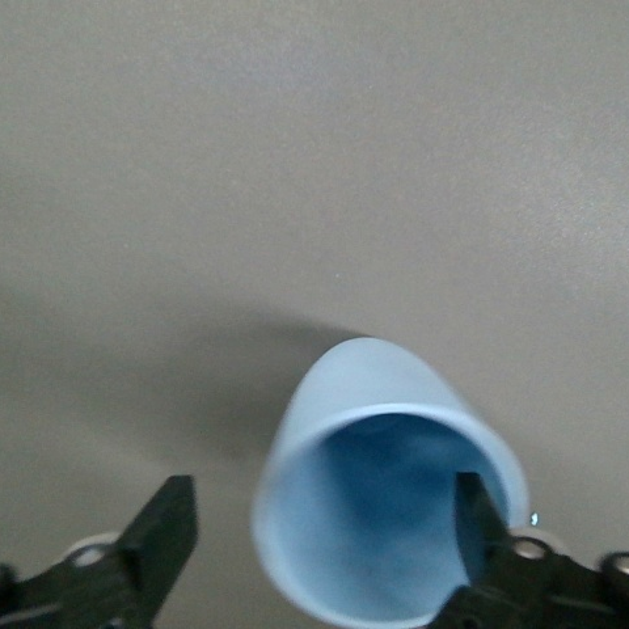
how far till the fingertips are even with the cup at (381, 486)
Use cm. 4.2 centimeters more.
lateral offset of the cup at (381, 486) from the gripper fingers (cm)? About 2.0 centimeters to the right.
